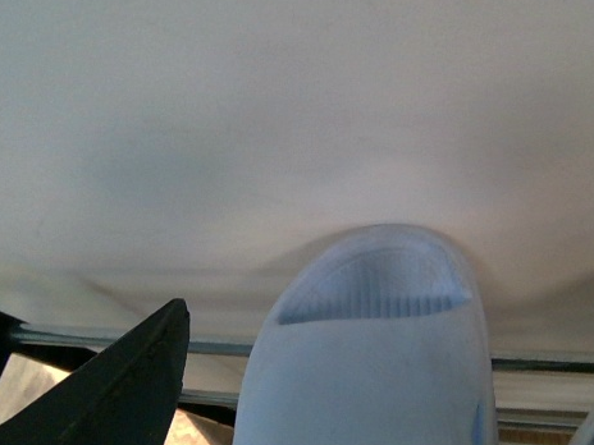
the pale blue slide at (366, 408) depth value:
15.3 centimetres.
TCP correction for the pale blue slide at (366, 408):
Left 0.6 centimetres and down 6.0 centimetres.
